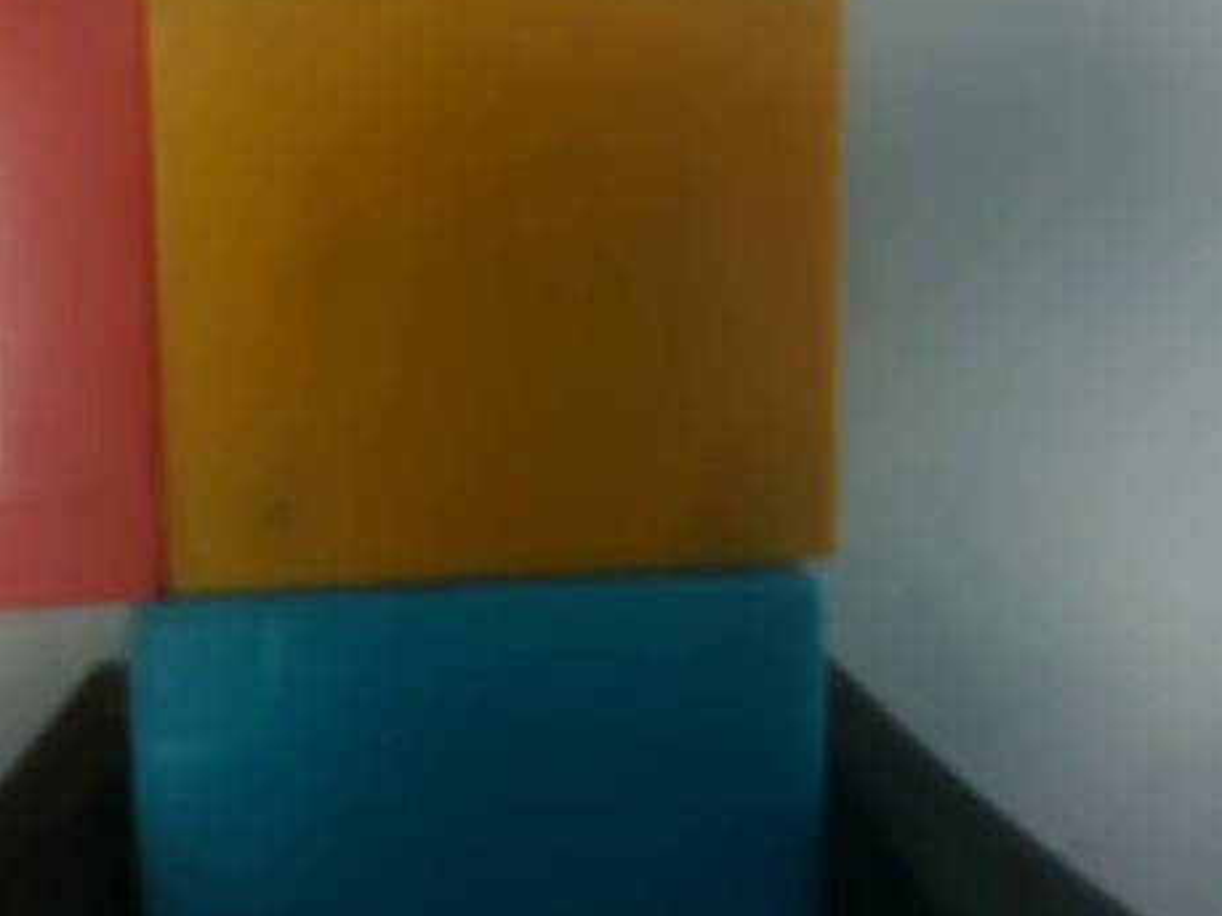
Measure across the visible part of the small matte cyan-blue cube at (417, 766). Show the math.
Real size ≈ 4.4 cm
Opposite edges: (131, 766), (823, 766)
Size in pixels = 823 − 131 = 692 px
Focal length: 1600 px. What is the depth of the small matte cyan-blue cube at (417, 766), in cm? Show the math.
Distance = focal length × real size ÷ size in pixels = 1600 × 4.4 ÷ 692 = 10.2 cm
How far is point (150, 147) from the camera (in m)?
0.096
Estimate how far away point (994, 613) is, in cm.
14.1
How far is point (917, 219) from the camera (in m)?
0.137
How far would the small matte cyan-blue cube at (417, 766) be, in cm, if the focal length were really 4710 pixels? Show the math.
Distance = focal length × real size ÷ size in pixels = 4710 × 4.4 ÷ 692 = 29.9 cm
